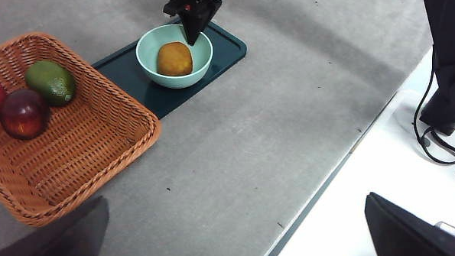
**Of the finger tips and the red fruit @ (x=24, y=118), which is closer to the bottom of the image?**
the finger tips

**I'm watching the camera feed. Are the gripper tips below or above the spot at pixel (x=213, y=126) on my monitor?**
below

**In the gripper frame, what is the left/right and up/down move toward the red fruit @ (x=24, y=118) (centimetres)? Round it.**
28cm left, 9cm down

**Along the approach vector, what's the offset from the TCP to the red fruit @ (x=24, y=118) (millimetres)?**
323mm

